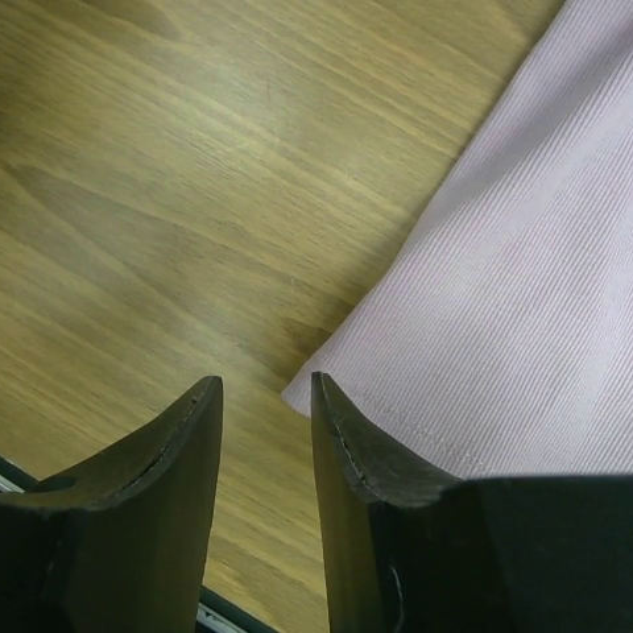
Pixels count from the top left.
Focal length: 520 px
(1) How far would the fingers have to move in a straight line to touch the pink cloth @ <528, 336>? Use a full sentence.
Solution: The pink cloth @ <528, 336> is located 10.0 cm from the end effector's fingertips.
